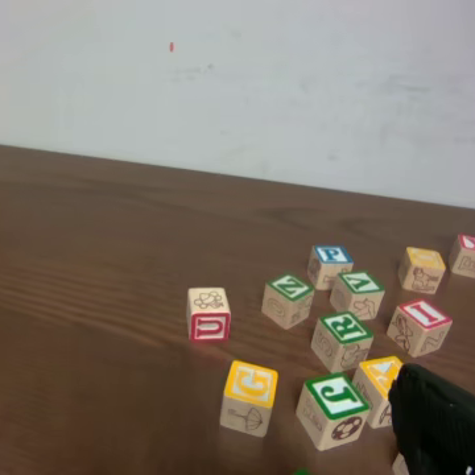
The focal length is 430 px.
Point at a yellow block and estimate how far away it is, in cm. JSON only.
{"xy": [252, 380], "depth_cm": 26.7}
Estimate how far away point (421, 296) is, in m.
0.394
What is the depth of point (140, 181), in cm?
58.7
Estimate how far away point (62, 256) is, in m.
0.427
